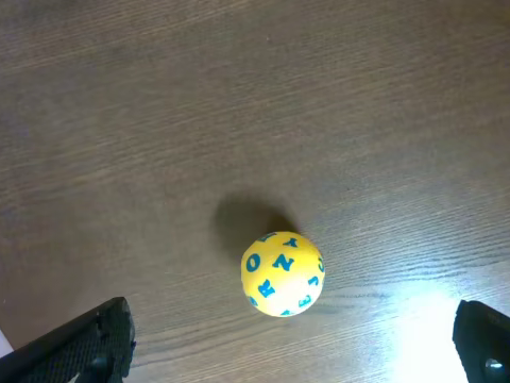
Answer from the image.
- how far to the yellow ball from the fingertips
In m, please. Leave out the unit.
= 0.154
